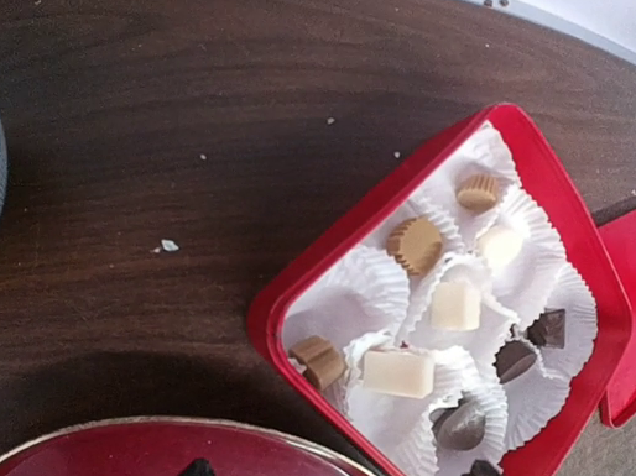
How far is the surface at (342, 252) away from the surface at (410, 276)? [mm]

approx. 67 millimeters

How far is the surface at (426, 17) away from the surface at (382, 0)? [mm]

approx. 35 millimeters

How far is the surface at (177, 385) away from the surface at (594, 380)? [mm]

approx. 251 millimeters

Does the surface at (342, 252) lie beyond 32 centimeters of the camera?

no

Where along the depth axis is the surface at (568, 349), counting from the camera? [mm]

approx. 244 millimeters

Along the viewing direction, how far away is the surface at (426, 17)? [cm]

approx. 26.7 centimeters

